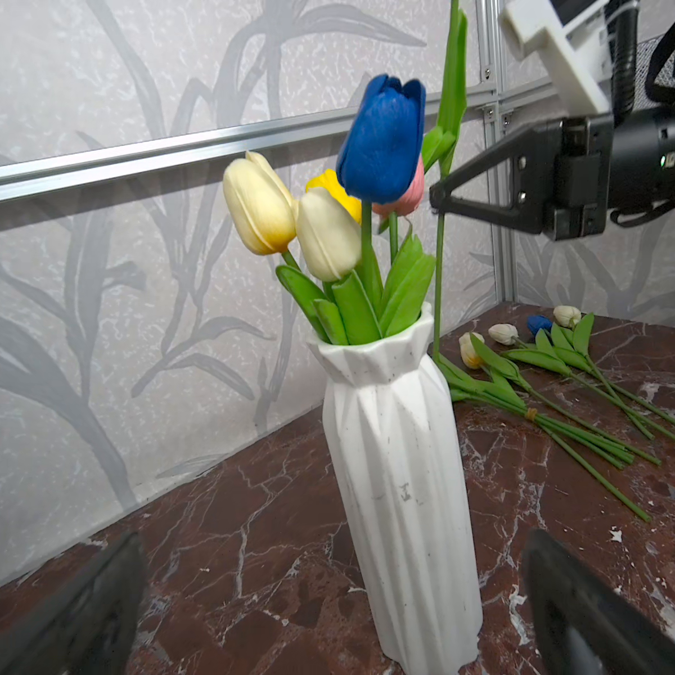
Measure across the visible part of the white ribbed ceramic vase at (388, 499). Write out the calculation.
Physical span ~ 7.3 cm
Edges: (344, 509), (464, 483)
Span in pixels = sqrt((464 - 344)**2 + (509 - 483)**2) = 123 px
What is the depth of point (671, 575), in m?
0.288
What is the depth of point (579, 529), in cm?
33.6
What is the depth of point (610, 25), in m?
0.212
